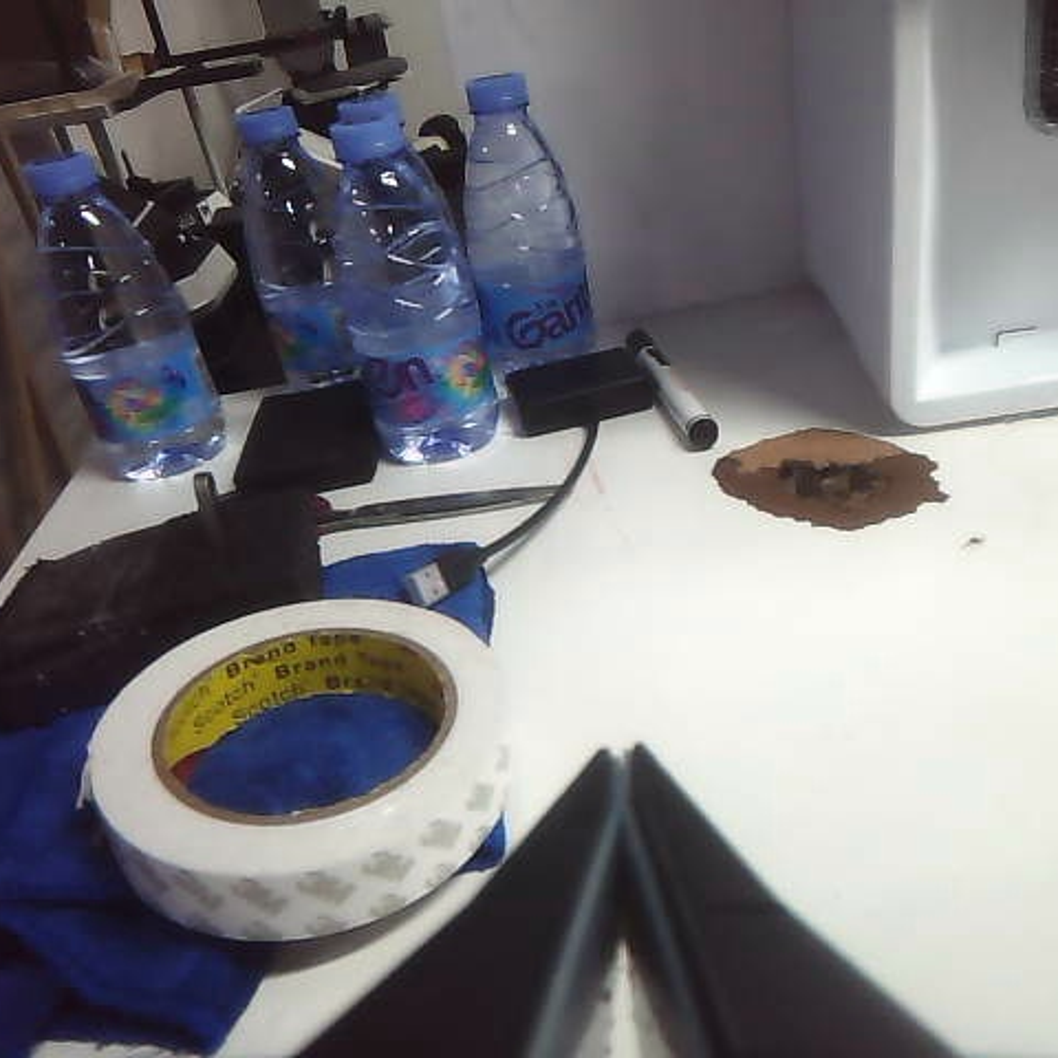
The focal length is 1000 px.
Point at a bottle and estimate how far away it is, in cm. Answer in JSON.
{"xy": [131, 353], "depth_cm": 50.3}
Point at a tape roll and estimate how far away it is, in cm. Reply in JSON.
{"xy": [314, 871], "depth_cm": 24.2}
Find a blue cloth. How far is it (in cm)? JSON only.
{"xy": [23, 937], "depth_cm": 24.8}
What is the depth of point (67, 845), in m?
0.270
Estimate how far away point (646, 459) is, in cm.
47.7
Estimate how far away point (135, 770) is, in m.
0.267
